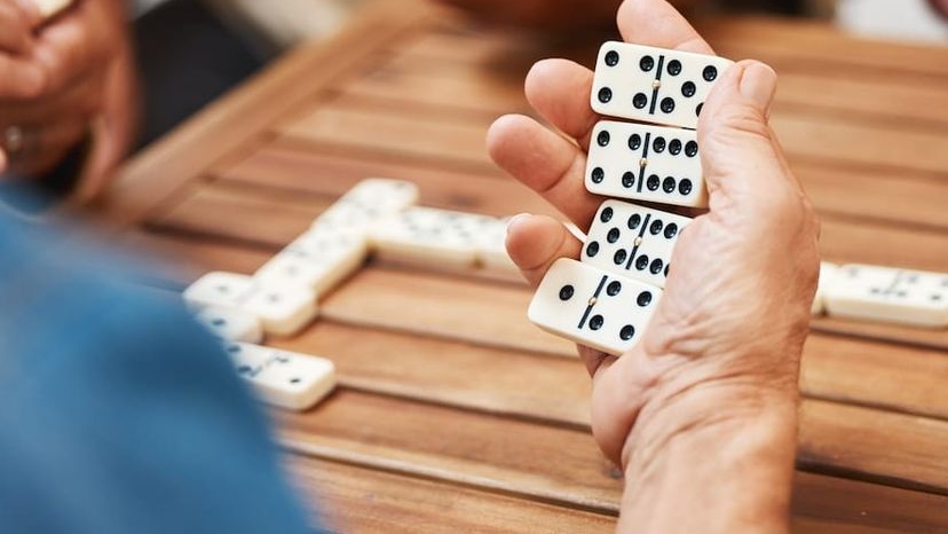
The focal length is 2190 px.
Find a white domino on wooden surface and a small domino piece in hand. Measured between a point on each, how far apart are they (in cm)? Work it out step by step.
White domino on wooden surface: at (653, 83), depth ≈ 82.9 cm
Small domino piece in hand: at (593, 306), depth ≈ 80.3 cm
Gap in the image plane ≈ 8.6 cm
Depth gap = 82.9 - 80.3 = 2.6 cm
Total distance = √(gap in the image plane² + depth gap²) = √(8.6² + 2.6²) = 9.0 cm
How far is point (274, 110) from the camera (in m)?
1.17
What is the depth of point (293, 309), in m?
0.94
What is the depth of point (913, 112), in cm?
113.0
